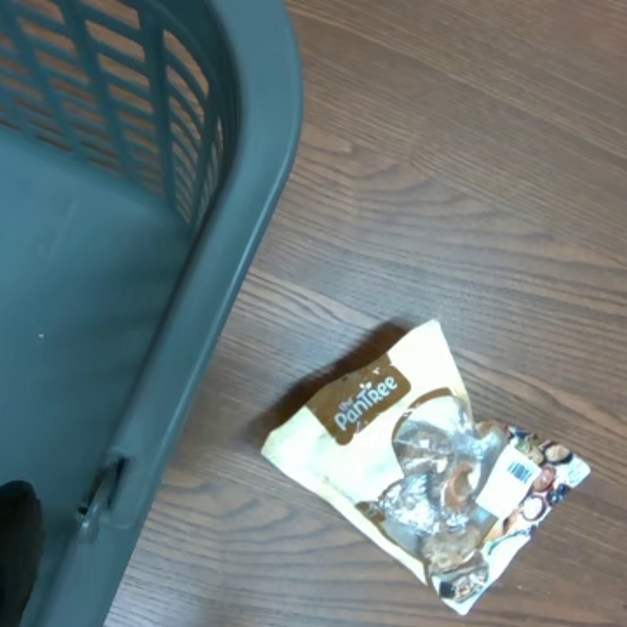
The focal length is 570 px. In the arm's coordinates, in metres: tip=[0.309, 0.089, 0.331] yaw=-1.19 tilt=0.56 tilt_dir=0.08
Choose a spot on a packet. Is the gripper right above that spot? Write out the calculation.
Packet: pixel (446, 485)
Going straight down, the gripper lands at: (248, 393)
Gap right in the picture ≈ 0.144 m
Gap up in the picture ≈ -0.065 m
Picture right, in the arm's axes = (cos(yaw), sin(yaw)) = (cos(-1.19), sin(-1.19)) = (0.372, -0.928)
Picture up, in the arm's axes = (-sin(yaw), cos(yaw)) = (0.928, 0.372)
Move = gap right * picture right + gap up * picture up = 0.144 * (0.372, -0.928) + (-0.065) * (0.928, 0.372) = (-0.007, -0.158) m
Goal = tip + move = (0.309, 0.089) + (-0.007, -0.158) = (0.302, -0.069) m
Distance to move = sqrt((-0.007)^2 + (-0.158)^2) = 0.158 m
Lined up (within 0.02 m)? 0.158 >= 0.02, so no
